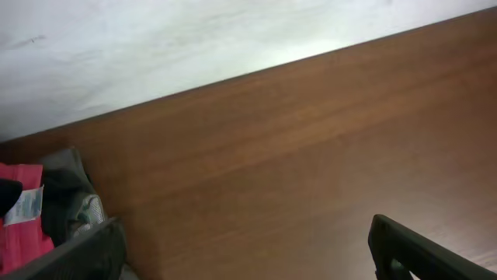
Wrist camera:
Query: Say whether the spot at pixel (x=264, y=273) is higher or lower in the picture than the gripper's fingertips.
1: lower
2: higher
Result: 1
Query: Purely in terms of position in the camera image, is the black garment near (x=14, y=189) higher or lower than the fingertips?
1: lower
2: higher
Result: 2
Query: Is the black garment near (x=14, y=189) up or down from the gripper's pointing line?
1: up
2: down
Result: 2
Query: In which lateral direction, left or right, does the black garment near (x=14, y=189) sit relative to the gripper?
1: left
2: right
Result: 1
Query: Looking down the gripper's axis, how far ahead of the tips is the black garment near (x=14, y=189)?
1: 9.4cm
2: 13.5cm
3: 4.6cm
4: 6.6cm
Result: 2
